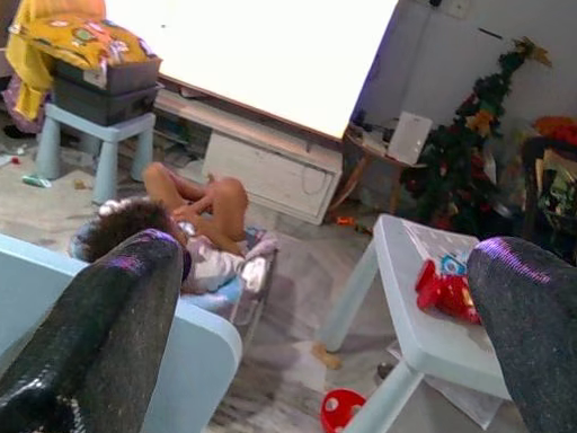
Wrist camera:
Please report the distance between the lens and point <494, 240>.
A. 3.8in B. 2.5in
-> A
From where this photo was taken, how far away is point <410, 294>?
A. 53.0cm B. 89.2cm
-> B
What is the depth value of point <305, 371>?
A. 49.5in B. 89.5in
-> A
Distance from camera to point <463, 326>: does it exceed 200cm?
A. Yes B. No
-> B
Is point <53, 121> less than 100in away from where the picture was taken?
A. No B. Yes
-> B
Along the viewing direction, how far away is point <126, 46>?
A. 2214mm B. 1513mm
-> B
